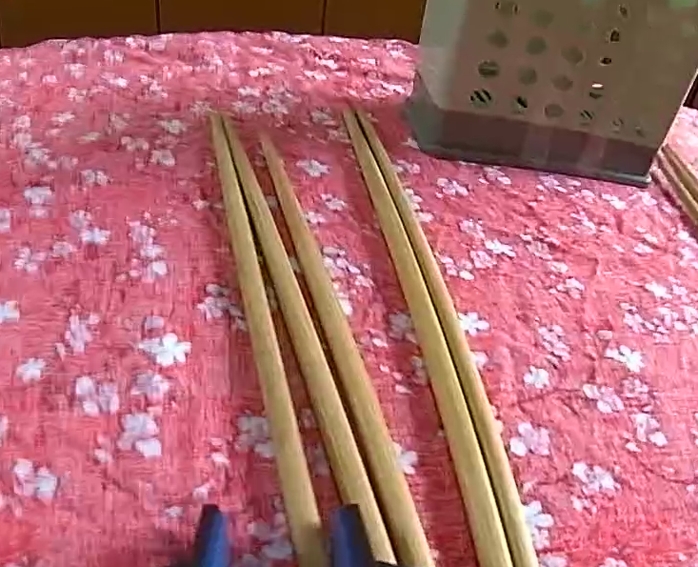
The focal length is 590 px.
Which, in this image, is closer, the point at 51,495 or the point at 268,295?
the point at 51,495

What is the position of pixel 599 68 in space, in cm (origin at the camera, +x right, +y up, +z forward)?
(11.2, 9.9, 23.2)

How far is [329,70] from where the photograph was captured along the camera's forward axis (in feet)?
1.027

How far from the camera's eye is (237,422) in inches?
5.64

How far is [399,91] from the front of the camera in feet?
1.001

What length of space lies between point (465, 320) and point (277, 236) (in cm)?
6.7

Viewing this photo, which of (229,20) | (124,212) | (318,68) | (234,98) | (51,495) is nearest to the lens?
(51,495)

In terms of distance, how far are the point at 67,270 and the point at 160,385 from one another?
6.0 cm

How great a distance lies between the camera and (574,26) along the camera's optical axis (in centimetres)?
21.7

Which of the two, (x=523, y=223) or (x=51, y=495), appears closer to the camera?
(x=51, y=495)

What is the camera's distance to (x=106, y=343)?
6.07 inches

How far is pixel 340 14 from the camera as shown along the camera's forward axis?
1.286 metres

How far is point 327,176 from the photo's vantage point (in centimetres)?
23.2

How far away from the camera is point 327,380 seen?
15.4 cm

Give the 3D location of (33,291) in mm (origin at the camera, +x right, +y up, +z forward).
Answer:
(-98, 0, 166)

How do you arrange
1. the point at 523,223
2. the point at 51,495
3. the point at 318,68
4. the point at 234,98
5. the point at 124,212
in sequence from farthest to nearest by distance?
1. the point at 318,68
2. the point at 234,98
3. the point at 523,223
4. the point at 124,212
5. the point at 51,495

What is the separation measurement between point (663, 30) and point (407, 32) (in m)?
1.236

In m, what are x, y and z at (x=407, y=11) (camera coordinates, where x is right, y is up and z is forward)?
(0.152, 0.659, 1.308)

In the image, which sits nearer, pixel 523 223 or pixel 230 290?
pixel 230 290

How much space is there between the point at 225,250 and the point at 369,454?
87 millimetres

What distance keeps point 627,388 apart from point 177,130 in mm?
207

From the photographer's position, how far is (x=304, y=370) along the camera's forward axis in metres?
0.156

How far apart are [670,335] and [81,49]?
1.136 ft
